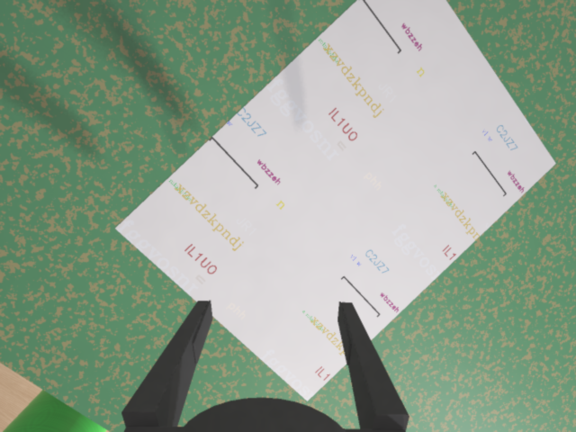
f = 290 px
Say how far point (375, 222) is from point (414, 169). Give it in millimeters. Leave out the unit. 53
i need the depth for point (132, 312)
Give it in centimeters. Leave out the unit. 22.3
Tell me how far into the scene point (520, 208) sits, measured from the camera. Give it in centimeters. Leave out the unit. 25.6
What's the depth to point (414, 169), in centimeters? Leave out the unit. 23.8
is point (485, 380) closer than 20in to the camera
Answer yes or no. yes
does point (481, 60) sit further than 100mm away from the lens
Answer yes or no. yes
